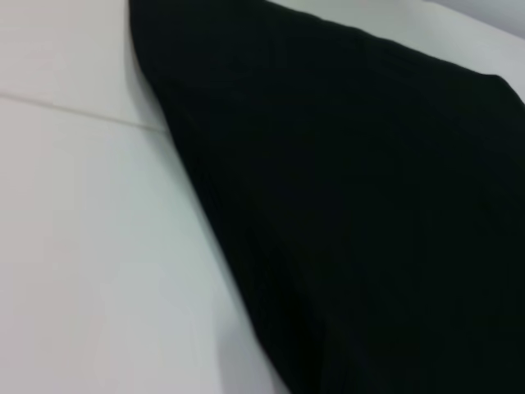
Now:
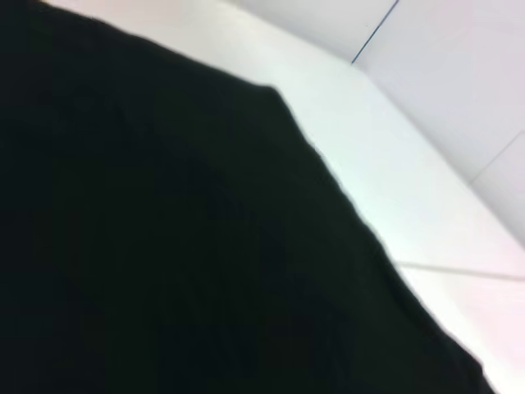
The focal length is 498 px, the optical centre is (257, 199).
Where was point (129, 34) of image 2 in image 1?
[378, 37]
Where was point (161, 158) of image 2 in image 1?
[431, 135]
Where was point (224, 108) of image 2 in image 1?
[464, 95]
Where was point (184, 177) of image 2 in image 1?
[451, 150]
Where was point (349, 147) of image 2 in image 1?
out of view
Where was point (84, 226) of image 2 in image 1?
[398, 181]
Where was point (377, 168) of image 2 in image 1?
out of view
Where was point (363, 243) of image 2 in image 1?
out of view
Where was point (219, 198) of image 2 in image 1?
[482, 168]
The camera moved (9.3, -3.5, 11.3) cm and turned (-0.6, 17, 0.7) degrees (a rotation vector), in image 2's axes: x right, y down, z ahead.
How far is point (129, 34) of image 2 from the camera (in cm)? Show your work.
In image 1: (378, 37)
Lens distortion: small
Without the rotation = (378, 37) rotated by (0.6, -17, -0.7) degrees = (226, 35)
Shift in x = 226 - 129 = 97 px
Pixels from centre = 226 - 257 = -31 px
Depth = (focal length * move right - pixels from centre * move ahead) / shift = (498 * 9.3 - (-31) * 11.3) / 97 = (4631.4 - (-350.3)) / 97 = 4981.7 / 97 = 51.4 cm
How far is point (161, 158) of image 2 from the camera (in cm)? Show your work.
In image 1: (431, 135)
Lens distortion: small
Without the rotation = (431, 135) rotated by (0.6, -17, -0.7) degrees = (276, 132)
Shift in x = 276 - 161 = 115 px
Pixels from centre = 276 - 257 = 19 px
Depth = (focal length * move right - pixels from centre * move ahead) / shift = (498 * 9.3 - 19 * 11.3) / 115 = (4631.4 - 214.7) / 115 = 4416.7 / 115 = 38.4 cm
